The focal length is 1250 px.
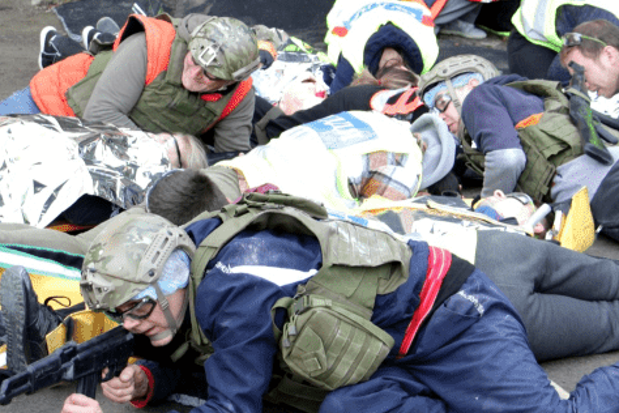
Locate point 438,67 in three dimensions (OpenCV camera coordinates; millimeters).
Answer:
(553, -599, 5383)

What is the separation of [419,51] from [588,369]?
268cm

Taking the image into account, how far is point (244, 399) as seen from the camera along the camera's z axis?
2.77 meters

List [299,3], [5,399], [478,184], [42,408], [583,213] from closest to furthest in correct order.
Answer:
1. [5,399]
2. [42,408]
3. [583,213]
4. [478,184]
5. [299,3]

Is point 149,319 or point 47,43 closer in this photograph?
point 149,319

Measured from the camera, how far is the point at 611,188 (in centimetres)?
438

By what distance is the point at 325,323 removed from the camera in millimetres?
2702

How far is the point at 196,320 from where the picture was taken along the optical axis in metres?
2.77

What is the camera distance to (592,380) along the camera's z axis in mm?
2863

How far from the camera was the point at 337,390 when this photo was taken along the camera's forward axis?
2880 mm

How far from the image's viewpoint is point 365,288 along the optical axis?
279 centimetres

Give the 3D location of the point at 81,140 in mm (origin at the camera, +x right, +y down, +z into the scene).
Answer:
(-782, -226, 4255)

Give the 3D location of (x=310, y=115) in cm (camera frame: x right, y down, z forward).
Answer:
(0, -38, 525)

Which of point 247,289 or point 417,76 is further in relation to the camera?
point 417,76

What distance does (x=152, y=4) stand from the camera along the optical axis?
7192mm

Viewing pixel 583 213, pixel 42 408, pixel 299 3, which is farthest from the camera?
pixel 299 3

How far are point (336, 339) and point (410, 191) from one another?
178 cm

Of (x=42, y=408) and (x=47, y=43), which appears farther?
(x=47, y=43)

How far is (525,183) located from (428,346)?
6.33 ft

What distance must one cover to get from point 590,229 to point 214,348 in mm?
1950

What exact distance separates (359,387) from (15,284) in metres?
0.84

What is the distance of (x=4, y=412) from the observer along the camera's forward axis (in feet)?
10.2

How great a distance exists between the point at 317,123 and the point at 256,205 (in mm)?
1739
